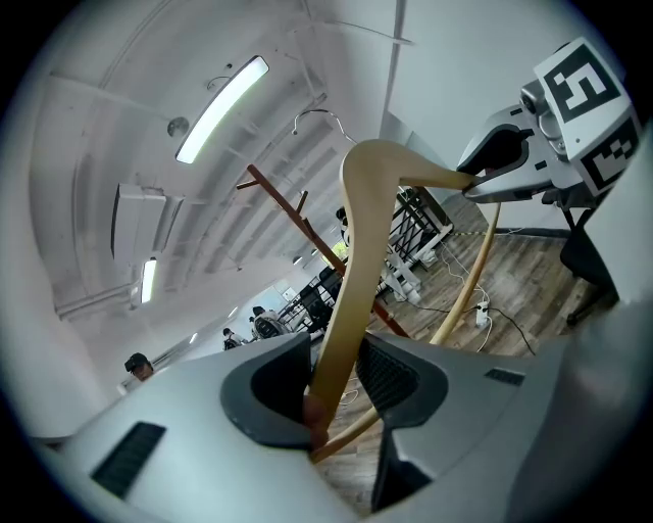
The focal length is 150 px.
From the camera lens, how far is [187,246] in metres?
2.503

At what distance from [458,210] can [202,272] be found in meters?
6.755

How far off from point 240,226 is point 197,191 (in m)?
1.796

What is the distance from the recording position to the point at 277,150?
2711 millimetres

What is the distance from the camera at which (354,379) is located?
150.1 centimetres

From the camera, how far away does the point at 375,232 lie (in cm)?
10.3

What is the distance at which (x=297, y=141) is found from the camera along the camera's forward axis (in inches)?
112.80

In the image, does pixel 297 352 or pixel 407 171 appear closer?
pixel 297 352

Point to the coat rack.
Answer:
[291, 209]

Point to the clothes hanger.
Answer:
(356, 255)

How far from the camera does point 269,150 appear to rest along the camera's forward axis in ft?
7.598

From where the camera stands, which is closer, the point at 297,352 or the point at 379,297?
the point at 297,352

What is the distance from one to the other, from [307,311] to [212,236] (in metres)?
2.649

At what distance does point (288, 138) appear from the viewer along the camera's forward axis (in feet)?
8.614

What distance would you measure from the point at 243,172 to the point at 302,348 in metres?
3.139

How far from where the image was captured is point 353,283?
96mm

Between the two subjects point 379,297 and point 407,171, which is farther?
point 379,297

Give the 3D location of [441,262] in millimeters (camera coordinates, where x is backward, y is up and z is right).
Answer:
(-2126, -30, 1783)

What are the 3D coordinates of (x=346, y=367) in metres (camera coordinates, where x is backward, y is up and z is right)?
(-0.084, -0.067, 0.011)
